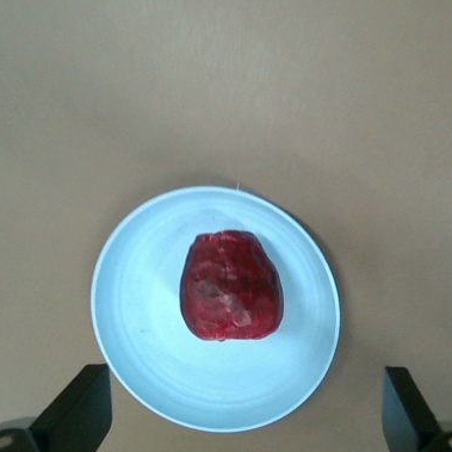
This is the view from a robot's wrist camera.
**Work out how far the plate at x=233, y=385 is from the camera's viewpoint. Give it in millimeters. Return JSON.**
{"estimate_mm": 381}

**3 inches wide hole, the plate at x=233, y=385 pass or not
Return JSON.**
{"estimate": false}

